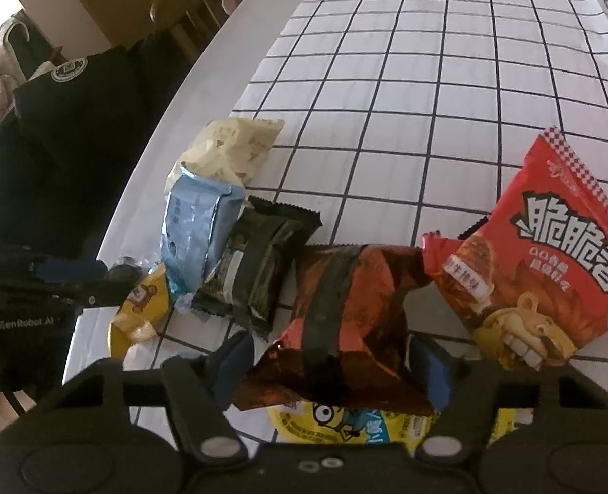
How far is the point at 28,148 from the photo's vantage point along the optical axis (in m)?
0.489

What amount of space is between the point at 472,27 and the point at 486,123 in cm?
12.9

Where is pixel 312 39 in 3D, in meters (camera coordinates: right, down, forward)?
(0.005, -0.203, 0.327)

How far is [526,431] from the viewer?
52mm

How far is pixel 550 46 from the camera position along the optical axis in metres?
0.240

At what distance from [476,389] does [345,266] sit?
74mm

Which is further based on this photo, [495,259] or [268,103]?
[268,103]

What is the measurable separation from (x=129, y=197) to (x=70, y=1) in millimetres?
1912

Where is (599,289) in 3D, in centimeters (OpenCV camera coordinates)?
(12.5, 1.8, 12.2)

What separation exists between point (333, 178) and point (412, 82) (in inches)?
4.17

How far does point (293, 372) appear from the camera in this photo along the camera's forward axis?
12.7 centimetres

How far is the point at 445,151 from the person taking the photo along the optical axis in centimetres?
22.4

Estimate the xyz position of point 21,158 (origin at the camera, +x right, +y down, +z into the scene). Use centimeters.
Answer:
(-47.6, -14.8, 48.5)

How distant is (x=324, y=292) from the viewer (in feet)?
0.435

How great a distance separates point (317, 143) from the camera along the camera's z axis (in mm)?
259

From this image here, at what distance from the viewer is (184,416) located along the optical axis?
65 mm

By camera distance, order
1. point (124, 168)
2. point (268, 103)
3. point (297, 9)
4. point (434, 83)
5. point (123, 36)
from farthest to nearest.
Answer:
point (123, 36) → point (124, 168) → point (297, 9) → point (268, 103) → point (434, 83)

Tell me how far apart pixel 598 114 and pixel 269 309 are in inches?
10.46

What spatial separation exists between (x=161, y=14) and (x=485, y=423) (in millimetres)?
728

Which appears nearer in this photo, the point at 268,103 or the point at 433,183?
the point at 433,183

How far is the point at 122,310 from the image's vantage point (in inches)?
8.35

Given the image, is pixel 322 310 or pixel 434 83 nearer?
pixel 322 310

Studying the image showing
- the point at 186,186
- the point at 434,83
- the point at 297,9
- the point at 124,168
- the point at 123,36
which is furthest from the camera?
the point at 123,36
